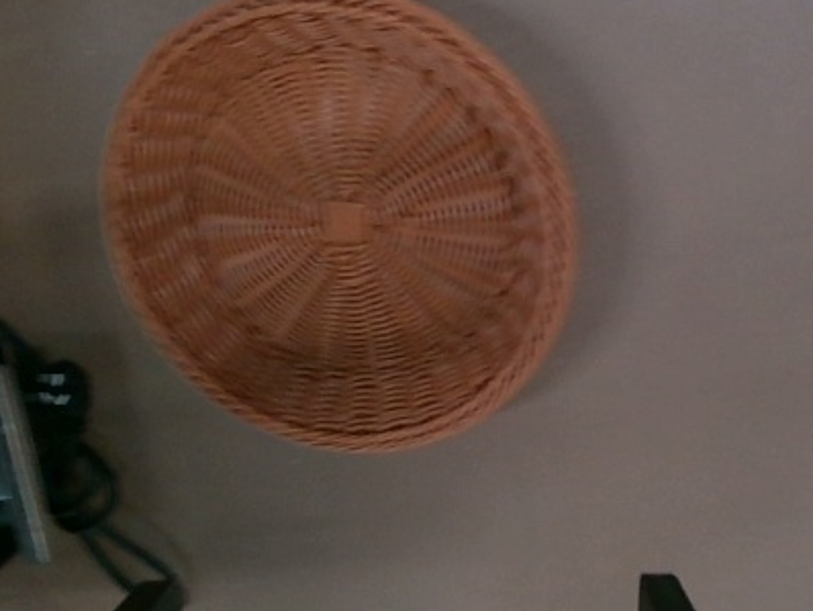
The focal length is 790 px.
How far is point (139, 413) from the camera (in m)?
0.596
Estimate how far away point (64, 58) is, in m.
0.512
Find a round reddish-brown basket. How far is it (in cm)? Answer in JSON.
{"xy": [342, 215], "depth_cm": 51.4}
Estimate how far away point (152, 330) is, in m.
0.510
